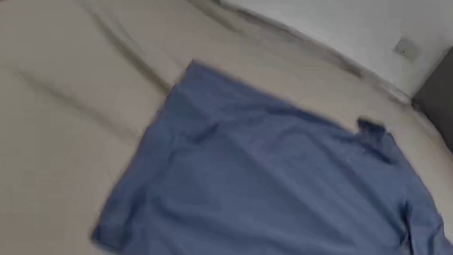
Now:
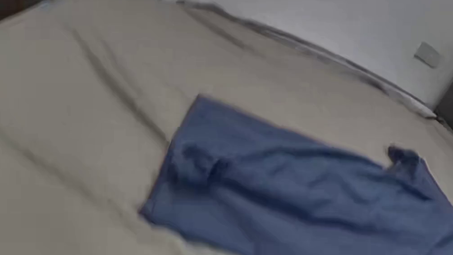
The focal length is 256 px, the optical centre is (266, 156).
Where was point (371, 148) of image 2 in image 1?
[342, 116]
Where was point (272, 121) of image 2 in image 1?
[253, 85]
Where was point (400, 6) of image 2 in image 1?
[382, 1]
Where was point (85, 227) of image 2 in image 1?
[98, 140]
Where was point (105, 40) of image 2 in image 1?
[112, 14]
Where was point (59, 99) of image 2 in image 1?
[75, 54]
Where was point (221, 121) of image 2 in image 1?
[210, 79]
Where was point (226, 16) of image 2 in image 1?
[219, 3]
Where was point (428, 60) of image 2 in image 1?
[407, 53]
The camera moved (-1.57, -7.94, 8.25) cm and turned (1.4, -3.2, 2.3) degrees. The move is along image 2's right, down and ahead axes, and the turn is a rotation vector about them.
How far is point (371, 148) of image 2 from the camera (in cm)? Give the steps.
Match in image 1: (342, 116)
Lens distortion: too large to triangulate
Depth by eye ≈ 55.6 cm
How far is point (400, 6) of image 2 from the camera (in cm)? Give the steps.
Match in image 1: (382, 1)
Lens distortion: too large to triangulate
Depth by eye ≈ 100.8 cm
